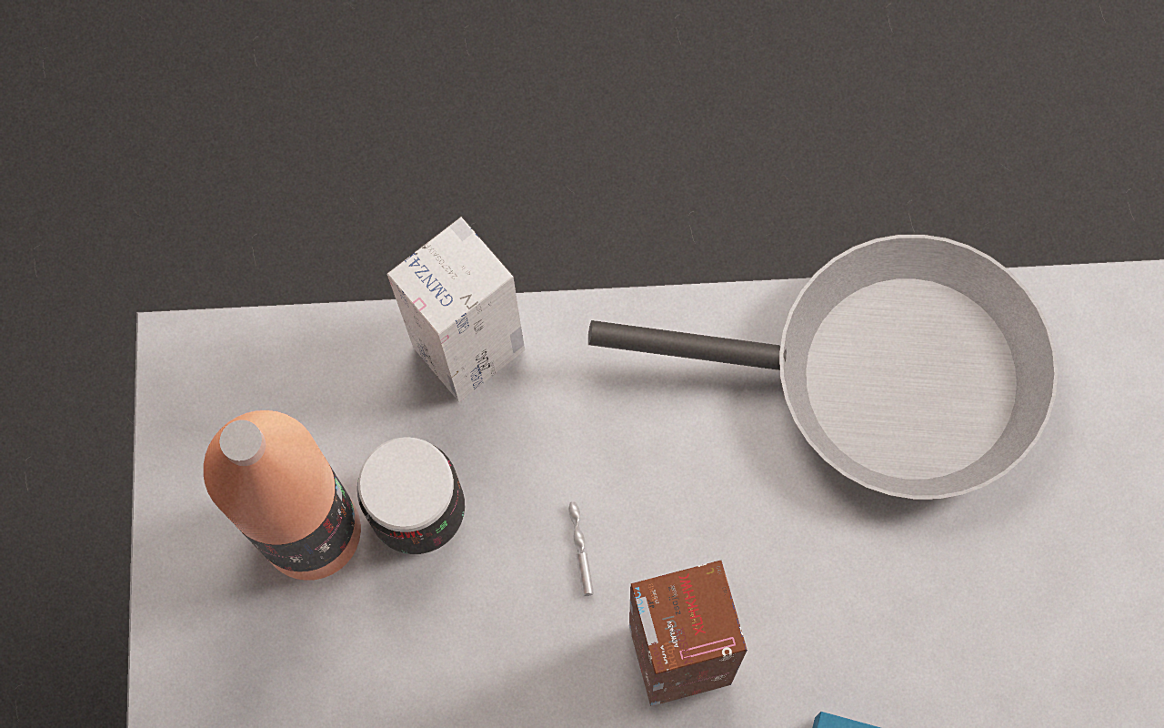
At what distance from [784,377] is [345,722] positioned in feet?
1.566

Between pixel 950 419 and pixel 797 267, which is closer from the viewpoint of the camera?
pixel 950 419

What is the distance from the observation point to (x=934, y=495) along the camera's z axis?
1.556 m

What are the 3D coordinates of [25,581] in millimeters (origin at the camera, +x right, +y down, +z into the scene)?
(-707, 276, 2331)

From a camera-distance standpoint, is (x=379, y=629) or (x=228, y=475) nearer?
(x=228, y=475)

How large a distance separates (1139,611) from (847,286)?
1.236 feet

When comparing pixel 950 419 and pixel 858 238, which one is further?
pixel 858 238

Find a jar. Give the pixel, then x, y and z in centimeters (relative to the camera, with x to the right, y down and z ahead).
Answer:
[411, 495], at (-14.0, 10.8, 151.2)

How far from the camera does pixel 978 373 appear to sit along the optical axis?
1.630 m

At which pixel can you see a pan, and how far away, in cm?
[900, 365], 163.3 cm

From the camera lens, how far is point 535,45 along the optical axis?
2537 millimetres

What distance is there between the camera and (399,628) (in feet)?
5.175

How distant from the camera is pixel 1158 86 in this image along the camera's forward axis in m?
2.501

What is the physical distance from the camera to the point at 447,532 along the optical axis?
1566 mm

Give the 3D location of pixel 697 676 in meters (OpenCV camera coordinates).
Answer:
(0.090, 0.244, 1.436)

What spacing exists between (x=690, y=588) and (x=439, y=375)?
1.180 feet

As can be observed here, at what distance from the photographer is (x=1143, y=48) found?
8.262ft

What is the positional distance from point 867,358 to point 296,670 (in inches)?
22.39

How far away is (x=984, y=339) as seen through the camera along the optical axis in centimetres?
163.9
